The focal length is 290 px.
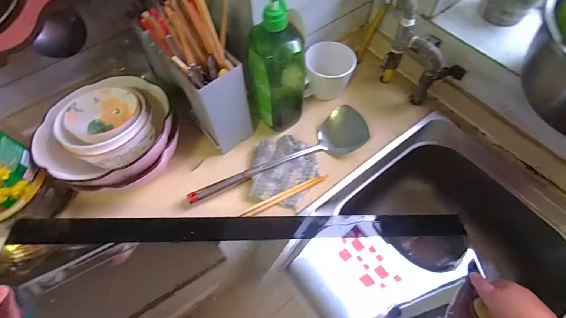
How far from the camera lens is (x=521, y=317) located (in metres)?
0.38

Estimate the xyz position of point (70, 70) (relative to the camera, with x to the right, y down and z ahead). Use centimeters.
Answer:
(-43.7, -18.1, 59.6)

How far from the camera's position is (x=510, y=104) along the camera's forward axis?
0.53 meters

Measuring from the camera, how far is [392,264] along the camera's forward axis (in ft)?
4.13

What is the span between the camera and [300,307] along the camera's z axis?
2023 millimetres

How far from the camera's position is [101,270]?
0.96 meters

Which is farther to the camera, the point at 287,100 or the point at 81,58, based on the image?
the point at 81,58

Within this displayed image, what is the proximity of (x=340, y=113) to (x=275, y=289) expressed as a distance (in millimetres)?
1736

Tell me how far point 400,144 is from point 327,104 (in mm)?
177

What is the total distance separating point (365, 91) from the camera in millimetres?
669

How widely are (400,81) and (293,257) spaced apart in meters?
1.49

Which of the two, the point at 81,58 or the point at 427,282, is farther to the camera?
the point at 427,282

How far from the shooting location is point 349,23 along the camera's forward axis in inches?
27.62

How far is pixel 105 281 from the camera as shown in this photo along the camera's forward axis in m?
0.98

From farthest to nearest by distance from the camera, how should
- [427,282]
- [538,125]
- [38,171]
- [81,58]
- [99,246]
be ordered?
[427,282], [99,246], [81,58], [538,125], [38,171]

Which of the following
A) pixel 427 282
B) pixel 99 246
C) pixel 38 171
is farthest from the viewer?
pixel 427 282

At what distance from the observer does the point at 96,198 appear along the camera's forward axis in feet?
1.79

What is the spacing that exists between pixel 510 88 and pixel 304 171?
392mm

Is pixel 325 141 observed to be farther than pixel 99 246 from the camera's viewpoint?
No

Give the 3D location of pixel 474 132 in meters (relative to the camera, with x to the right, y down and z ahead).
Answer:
(0.394, -0.054, 0.598)

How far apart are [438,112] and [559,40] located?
250 mm

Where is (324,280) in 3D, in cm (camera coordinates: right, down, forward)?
(27.2, 79.2, 189.0)

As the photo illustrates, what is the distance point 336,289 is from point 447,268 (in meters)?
1.26
